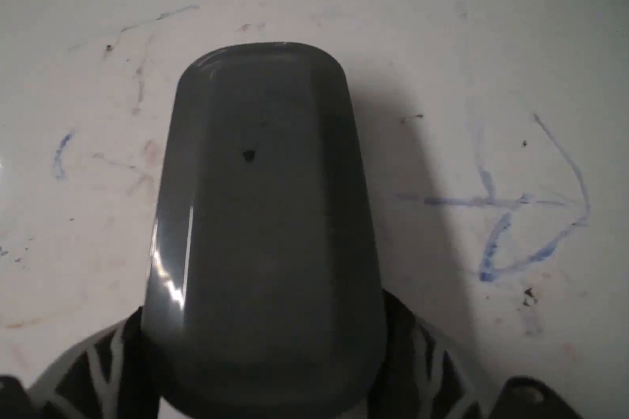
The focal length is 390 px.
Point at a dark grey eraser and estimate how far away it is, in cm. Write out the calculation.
Position in the image: (263, 235)
Endpoints: (150, 248), (372, 224)
Apparent size = √((372 - 150)² + (248 - 224)²) = 223 px
True size ≈ 6.0 cm
Depth = focal length · true size / apparent size = 390 · 6.0 / 223 = 10.5 cm
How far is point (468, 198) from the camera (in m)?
0.128
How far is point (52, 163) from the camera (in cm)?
15.6
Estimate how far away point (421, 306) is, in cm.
11.4
